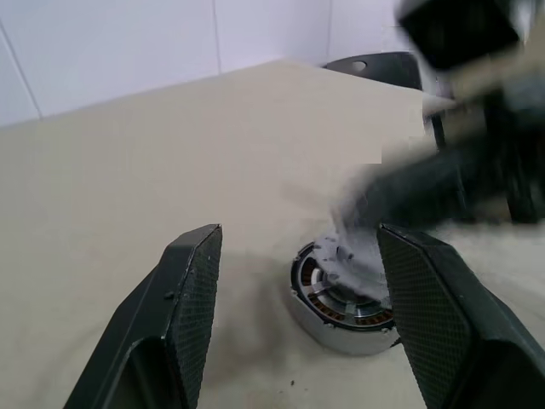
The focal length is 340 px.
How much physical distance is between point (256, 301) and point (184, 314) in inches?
7.43

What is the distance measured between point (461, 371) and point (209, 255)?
0.062 metres

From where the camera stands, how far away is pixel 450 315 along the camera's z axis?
0.065m

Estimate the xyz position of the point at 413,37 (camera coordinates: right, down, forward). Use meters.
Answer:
(0.060, -0.071, 0.142)

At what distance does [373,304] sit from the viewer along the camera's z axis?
0.204 meters

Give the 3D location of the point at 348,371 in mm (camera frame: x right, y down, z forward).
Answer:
(46, 101, 204)

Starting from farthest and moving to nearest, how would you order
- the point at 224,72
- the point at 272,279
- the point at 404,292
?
the point at 224,72 > the point at 272,279 > the point at 404,292

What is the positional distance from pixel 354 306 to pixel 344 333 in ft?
0.057

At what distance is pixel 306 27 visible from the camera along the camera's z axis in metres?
0.864

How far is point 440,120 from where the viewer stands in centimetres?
13.9

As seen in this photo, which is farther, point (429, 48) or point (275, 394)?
point (275, 394)

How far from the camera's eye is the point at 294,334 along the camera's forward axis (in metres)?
0.226

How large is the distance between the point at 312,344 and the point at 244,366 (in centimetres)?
4.6

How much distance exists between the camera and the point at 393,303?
9.6 cm

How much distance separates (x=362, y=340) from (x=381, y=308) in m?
0.022

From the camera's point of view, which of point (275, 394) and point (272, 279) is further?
point (272, 279)

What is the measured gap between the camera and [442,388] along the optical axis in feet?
0.222

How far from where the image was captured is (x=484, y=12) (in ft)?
0.406

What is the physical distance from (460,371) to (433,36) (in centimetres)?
12.9

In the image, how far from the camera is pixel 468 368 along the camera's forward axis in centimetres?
6.1

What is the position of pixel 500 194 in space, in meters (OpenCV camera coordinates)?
(0.087, -0.004, 0.127)

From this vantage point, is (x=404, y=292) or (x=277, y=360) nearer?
(x=404, y=292)

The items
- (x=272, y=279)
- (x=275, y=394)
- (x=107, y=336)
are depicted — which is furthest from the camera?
(x=272, y=279)
